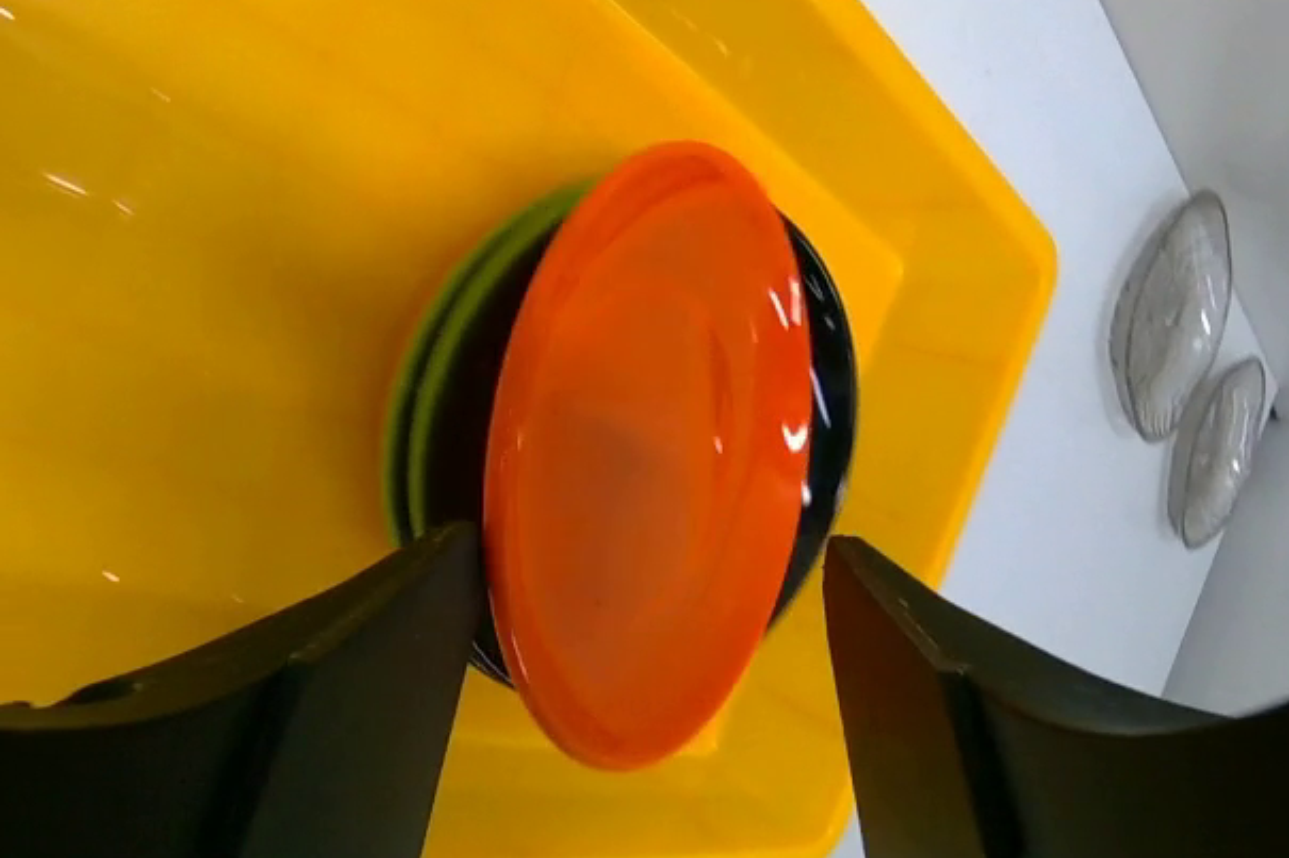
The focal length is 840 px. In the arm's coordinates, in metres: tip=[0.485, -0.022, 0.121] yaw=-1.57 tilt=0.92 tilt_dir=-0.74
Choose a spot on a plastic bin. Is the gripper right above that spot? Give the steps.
Plastic bin: pixel (263, 135)
Going straight down, the gripper lands at: (498, 481)
Error right in the image ≈ -0.029 m
Error up in the image ≈ 0.075 m
Image right, in the arm's axes = (cos(yaw), sin(yaw)) = (cos(-1.57), sin(-1.57)) = (0.001, -1.000)
Image up, in the arm's axes = (-sin(yaw), cos(yaw)) = (1.000, 0.001)
Move = error right · image right + error up · image up = -0.029 · (0.001, -1.000) + 0.075 · (1.000, 0.001) = (0.075, 0.029) m
Target = tip + move = (0.485, -0.022) + (0.075, 0.029) = (0.560, 0.007) m
Distance to move = √(0.075² + 0.029²) = 0.080 m
Lined up (within 0.02 m)? 0.080 ≥ 0.02, so no
